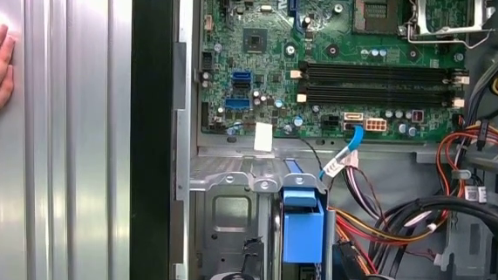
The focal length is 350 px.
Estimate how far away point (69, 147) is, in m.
0.333
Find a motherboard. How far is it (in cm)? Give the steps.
Pixel: (316, 51)
Endpoints: (202, 26), (449, 29)
Apparent size = sqrt((449 - 202)^2 + (29 - 26)^2) = 247 px
Physical size: about 22.0 cm
Distance = focal length * physical size / apparent size = 350 * 22.0 / 247 = 31.2 cm
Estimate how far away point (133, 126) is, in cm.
16.1
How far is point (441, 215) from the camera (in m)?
0.292
